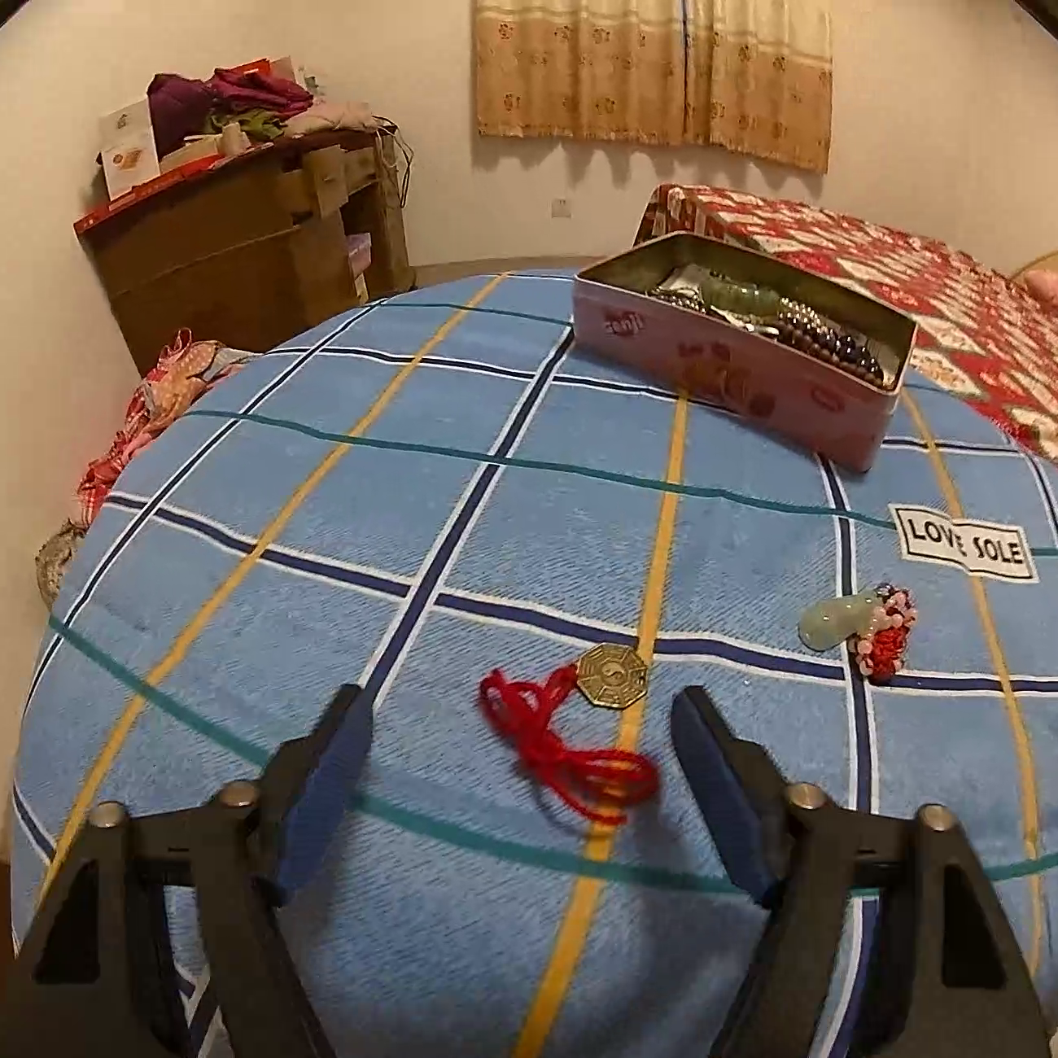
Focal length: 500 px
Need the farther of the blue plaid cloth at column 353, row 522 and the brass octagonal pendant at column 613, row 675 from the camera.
blue plaid cloth
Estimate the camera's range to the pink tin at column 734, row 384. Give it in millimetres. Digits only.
237
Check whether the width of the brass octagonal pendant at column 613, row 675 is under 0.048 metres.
yes
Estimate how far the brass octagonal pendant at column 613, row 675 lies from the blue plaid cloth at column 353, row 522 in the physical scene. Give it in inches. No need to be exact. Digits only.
5
